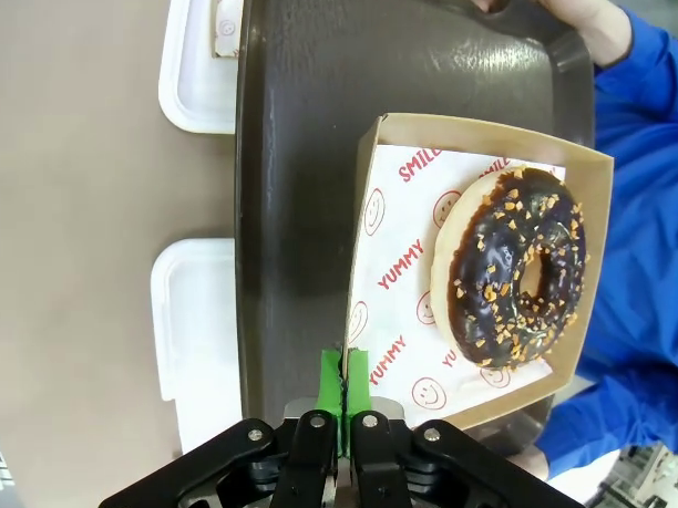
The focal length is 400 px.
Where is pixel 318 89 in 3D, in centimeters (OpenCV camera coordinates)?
(-1.0, -7.8, 17.8)

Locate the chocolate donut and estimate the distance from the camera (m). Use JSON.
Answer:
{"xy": [511, 273], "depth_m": 0.146}

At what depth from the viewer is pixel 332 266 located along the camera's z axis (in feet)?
0.644

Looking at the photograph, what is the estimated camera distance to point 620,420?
0.367 metres

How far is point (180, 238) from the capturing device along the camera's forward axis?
39.9cm

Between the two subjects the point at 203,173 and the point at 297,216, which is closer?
the point at 297,216

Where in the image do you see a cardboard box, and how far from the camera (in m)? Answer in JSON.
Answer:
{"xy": [393, 201], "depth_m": 0.151}

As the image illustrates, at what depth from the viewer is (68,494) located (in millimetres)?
391

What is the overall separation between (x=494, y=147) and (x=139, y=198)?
344 millimetres

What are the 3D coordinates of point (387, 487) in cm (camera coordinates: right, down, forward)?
(1.0, 4.9, 7.4)

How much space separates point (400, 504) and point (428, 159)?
123 mm

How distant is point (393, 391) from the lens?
0.542ft

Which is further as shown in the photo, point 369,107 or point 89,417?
point 89,417

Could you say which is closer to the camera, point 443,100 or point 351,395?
point 351,395

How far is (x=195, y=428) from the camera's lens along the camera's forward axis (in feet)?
1.458

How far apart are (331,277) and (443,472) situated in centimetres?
12.1

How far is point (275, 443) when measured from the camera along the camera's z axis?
9.6cm

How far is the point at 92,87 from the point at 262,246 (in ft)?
0.986

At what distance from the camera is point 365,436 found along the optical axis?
9.4 cm
